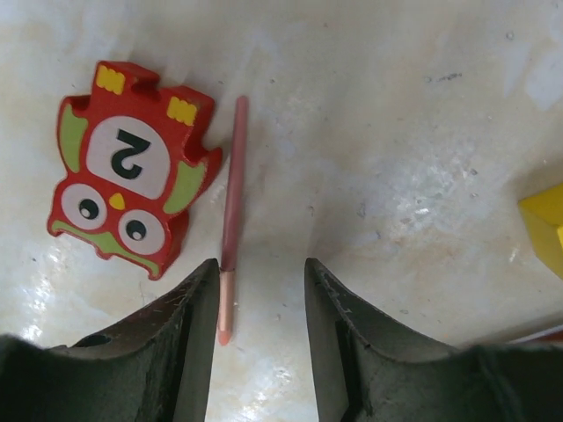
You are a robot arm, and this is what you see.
the depth at the red owl toy at (129, 167)? Answer in cm. Roughly is fine.

about 13 cm

The surface at (268, 273) vs the surface at (394, 52), which is nearer the lens?

the surface at (394, 52)

Estimate depth: the pink pencil at (234, 176). Answer in cm. Roughly is fine.

about 14 cm

